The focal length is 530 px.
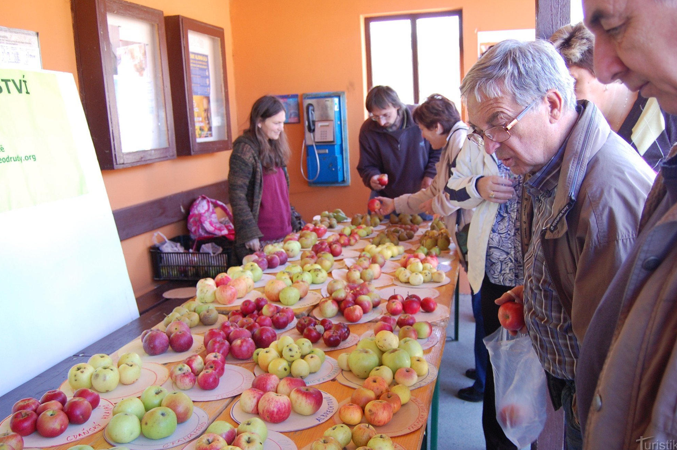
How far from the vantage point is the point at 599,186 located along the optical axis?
1228mm

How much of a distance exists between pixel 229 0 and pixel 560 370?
20.0ft

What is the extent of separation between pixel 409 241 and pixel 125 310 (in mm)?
1779

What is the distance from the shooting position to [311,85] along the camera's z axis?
6.32 m

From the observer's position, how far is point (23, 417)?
144cm

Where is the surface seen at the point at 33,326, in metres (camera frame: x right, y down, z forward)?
(-1.25, 0.42, 2.25)

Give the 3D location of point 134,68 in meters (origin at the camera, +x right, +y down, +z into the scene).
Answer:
(-1.67, -1.29, 4.48)

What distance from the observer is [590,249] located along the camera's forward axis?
1.17 meters

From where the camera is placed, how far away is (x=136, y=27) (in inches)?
178

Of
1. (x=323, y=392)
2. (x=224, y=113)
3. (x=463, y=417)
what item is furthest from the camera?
(x=224, y=113)

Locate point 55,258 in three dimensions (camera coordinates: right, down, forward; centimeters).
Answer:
(-125, 15, 242)

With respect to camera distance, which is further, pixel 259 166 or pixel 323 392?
pixel 259 166

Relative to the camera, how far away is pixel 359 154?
5512 mm

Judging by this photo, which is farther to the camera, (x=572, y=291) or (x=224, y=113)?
(x=224, y=113)

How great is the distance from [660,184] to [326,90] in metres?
5.59

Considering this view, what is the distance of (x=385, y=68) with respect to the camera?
6.32m

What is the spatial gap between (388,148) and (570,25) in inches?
99.8

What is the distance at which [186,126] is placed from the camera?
204 inches

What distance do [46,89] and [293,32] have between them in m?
4.14

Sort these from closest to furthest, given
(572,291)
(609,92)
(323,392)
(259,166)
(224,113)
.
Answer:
(572,291), (323,392), (609,92), (259,166), (224,113)

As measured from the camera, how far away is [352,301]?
2.23 meters

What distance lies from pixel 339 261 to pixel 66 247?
136 centimetres

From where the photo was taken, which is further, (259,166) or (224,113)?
(224,113)
